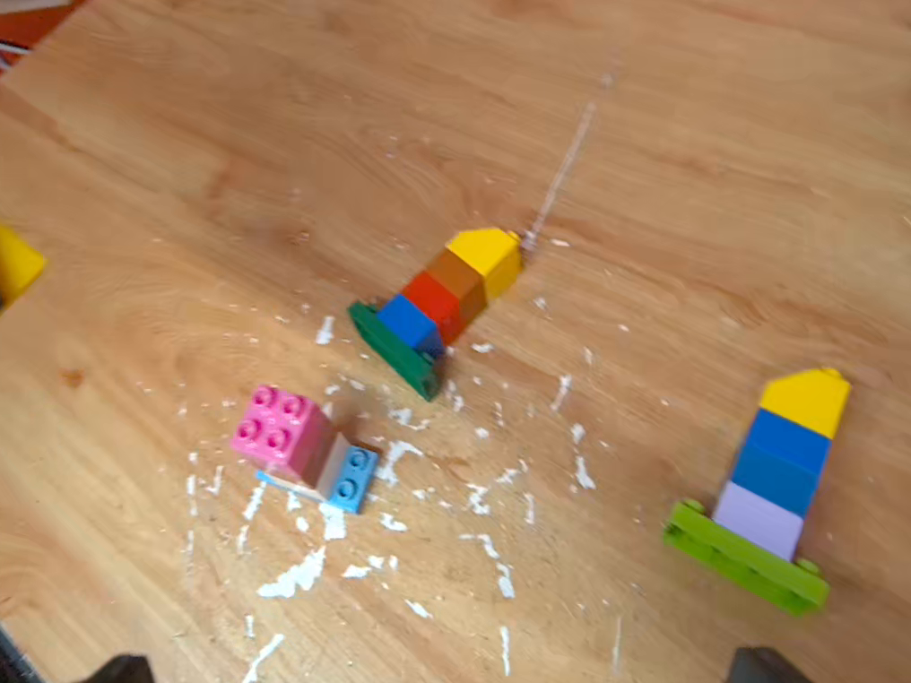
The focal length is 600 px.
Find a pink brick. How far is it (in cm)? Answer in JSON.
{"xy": [282, 436], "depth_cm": 27.2}
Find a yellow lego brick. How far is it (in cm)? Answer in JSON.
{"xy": [809, 400], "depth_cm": 28.0}
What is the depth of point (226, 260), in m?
0.42
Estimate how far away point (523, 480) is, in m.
0.32
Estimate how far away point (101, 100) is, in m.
0.54
